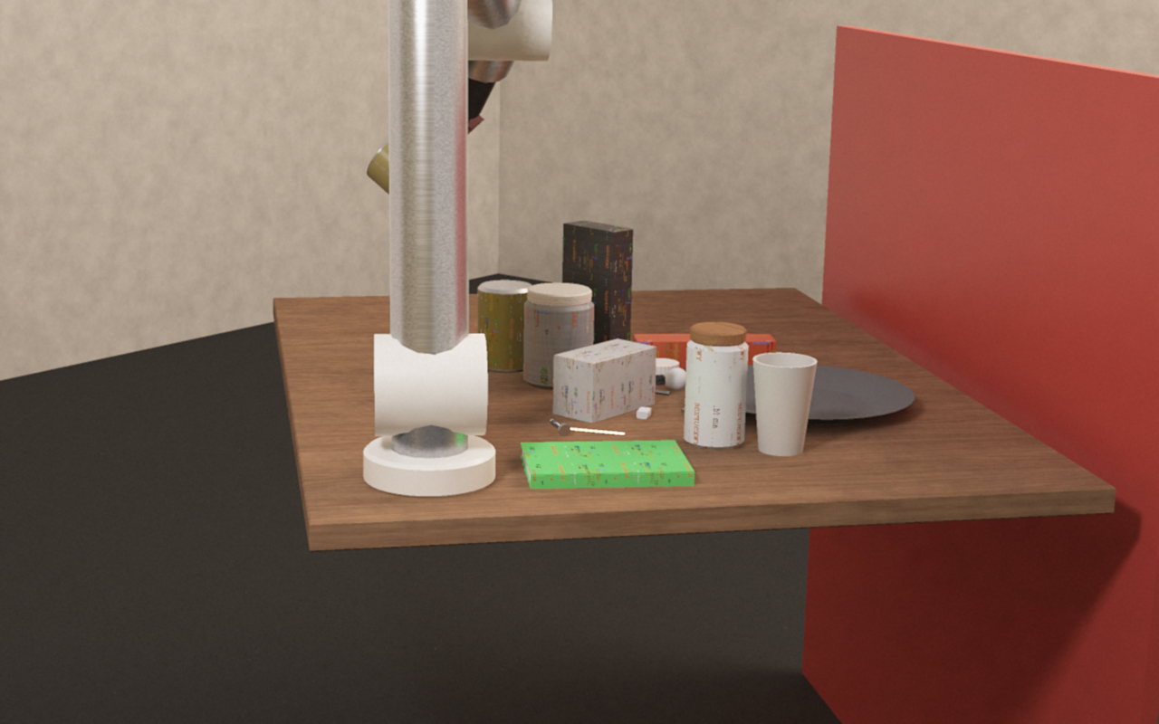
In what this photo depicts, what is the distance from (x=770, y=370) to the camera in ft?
6.349

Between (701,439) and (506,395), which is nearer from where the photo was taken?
(701,439)

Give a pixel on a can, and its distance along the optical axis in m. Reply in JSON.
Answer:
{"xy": [502, 323], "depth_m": 2.286}

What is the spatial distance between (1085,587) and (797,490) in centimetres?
43.8

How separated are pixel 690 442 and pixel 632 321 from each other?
65.9cm

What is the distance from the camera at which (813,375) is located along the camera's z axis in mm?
1950

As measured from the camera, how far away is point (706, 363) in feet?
6.403

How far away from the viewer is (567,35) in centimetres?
624.0

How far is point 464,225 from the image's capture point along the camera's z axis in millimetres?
1807

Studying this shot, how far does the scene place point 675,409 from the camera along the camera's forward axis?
7.041 feet

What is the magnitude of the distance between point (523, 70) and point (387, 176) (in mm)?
4238

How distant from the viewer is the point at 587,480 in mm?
1834

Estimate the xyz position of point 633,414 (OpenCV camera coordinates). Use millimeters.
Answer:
(64, 62, 2122)

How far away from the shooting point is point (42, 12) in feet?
15.936

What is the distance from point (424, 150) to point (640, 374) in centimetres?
48.2

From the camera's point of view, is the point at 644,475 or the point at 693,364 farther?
the point at 693,364

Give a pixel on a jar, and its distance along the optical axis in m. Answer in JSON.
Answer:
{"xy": [715, 385], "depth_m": 1.955}

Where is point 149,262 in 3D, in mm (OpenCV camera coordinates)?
(-1283, -296, 5296)

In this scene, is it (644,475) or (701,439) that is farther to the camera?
(701,439)
